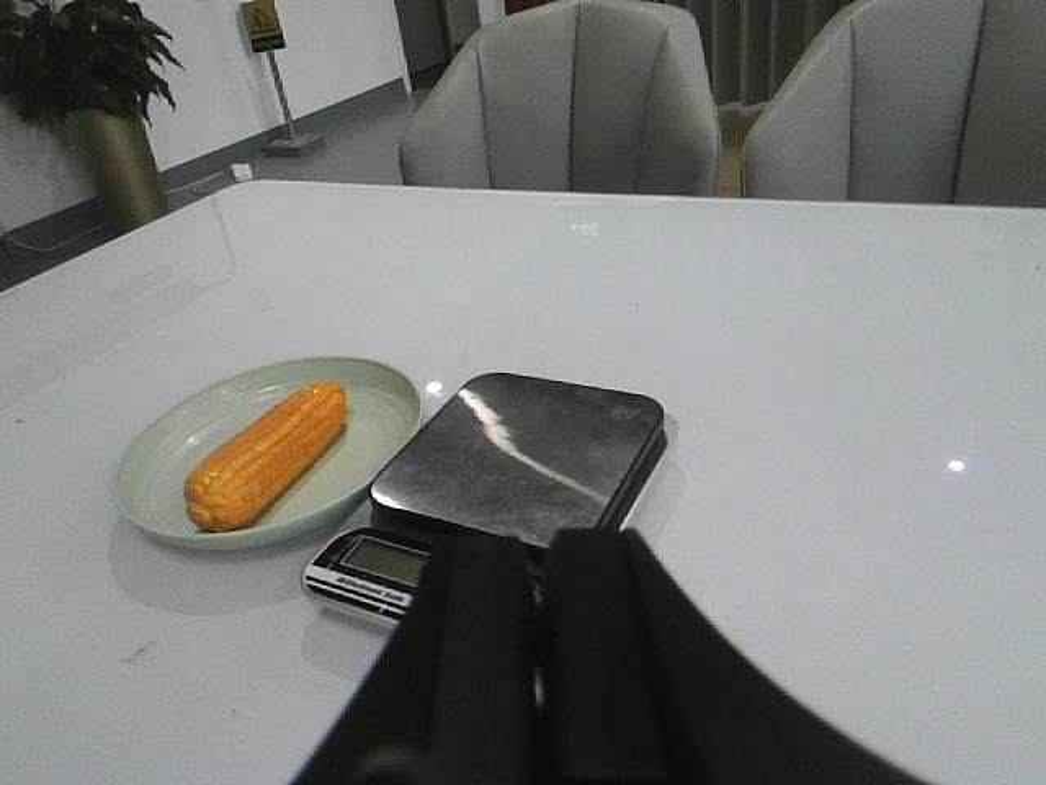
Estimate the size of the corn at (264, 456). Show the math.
Physical size ≈ 13.0 cm
Edges: (193, 521), (342, 386)
Apparent size = √((342 - 193)² + (521 - 386)²) = 201 px
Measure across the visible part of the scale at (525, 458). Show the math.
Physical size ≈ 22.0 cm
Edges: (303, 575), (652, 400)
Apparent size = √((652 - 303)² + (575 - 400)²) = 390 px
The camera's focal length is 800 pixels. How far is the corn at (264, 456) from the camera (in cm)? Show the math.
Depth = focal length · physical size / apparent size = 800 · 13.0 / 201 = 51.7 cm
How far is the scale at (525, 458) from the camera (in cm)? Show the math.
Depth = focal length · physical size / apparent size = 800 · 22.0 / 390 = 45.1 cm
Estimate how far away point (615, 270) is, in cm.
74.9
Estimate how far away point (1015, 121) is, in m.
0.967
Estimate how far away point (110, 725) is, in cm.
38.0
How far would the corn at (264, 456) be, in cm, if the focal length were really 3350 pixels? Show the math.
Depth = focal length · physical size / apparent size = 3350 · 13.0 / 201 = 216.7 cm
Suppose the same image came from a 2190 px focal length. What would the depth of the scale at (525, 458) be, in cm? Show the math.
Depth = focal length · physical size / apparent size = 2190 · 22.0 / 390 = 123.5 cm
